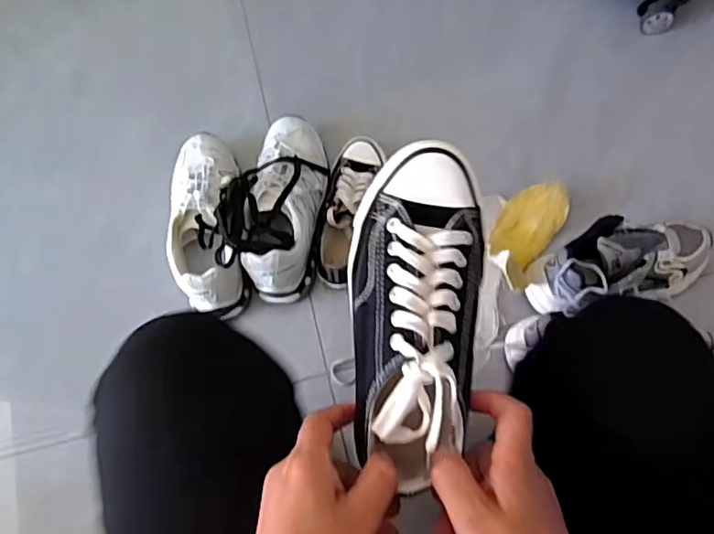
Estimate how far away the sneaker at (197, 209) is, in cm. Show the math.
Edges: (202, 132), (220, 317)
Actual size parallel to the image plane ≈ 27.1 cm
Size in the image = √((220 - 202)² + (317 - 132)²) = 186 px
Focal length ≈ 590 px
Depth = focal length × actual size / size in the image = 590 × 27.1 / 186 = 86.0 cm
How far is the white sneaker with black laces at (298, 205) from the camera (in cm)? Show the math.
Edges: (300, 117), (271, 302)
Actual size parallel to the image plane ≈ 27.0 cm
Size in the image = √((300 - 271)² + (302 - 117)²) = 187 px
Depth = focal length × actual size / size in the image = 590 × 27.0 / 187 = 85.2 cm
